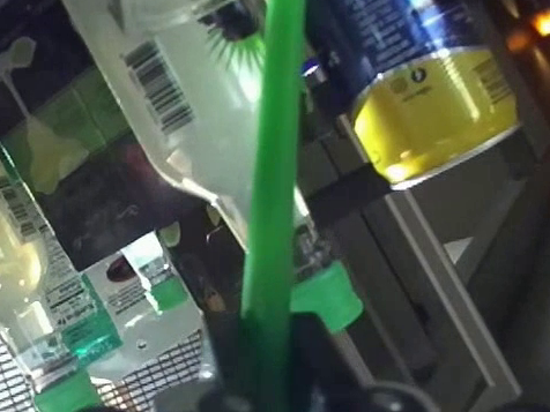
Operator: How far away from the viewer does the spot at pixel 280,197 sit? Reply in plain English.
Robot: The spot at pixel 280,197 sits 0.157 metres from the camera.
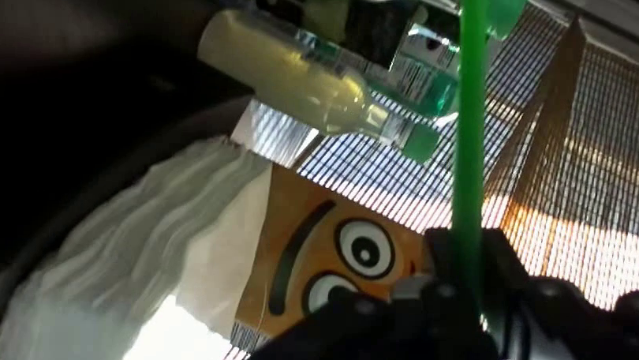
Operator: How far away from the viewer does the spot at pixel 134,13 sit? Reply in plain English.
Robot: The spot at pixel 134,13 sits 0.281 metres from the camera.
